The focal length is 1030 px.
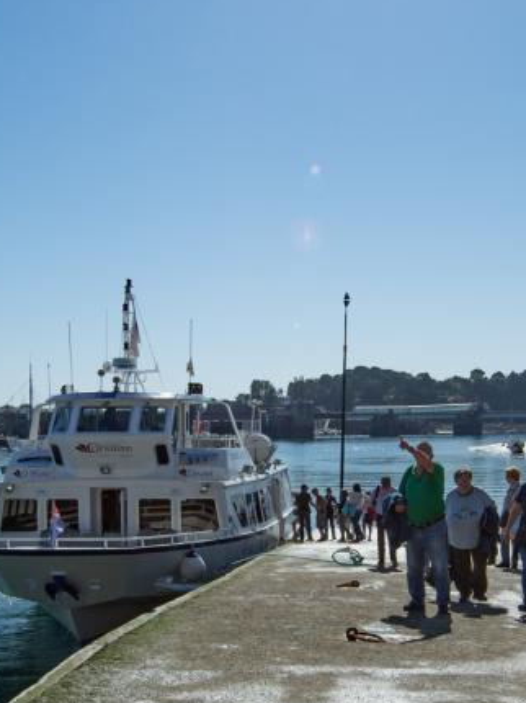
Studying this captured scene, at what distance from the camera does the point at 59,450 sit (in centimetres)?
2178

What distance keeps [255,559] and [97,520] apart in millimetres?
3838

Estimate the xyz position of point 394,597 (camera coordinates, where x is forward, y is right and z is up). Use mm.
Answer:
(13183, 1713, -3217)

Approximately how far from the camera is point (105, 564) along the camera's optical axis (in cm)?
1883

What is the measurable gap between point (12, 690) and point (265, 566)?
4.89 meters

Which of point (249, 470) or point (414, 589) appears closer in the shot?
point (414, 589)

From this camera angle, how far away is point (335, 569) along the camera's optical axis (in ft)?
56.2

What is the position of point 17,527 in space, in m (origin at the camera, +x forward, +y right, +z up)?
(21.58, -5.12, -3.69)

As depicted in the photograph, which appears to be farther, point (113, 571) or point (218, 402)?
point (218, 402)

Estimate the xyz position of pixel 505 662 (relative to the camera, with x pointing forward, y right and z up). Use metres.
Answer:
(8.85, 2.15, -2.76)

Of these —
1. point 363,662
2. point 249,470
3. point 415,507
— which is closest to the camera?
point 363,662

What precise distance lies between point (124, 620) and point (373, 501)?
9226 millimetres

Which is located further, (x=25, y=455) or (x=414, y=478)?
(x=25, y=455)

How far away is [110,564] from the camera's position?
18.8m

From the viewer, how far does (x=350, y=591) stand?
13.9 meters

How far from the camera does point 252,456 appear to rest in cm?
2974

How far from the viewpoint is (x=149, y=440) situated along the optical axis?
854 inches

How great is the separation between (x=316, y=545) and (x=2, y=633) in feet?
25.1

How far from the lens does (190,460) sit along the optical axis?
22409 mm

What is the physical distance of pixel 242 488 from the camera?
77.8 feet

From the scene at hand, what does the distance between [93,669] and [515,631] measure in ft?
14.5

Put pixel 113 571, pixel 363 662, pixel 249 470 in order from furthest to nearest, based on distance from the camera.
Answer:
pixel 249 470
pixel 113 571
pixel 363 662

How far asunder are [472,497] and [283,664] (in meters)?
4.73
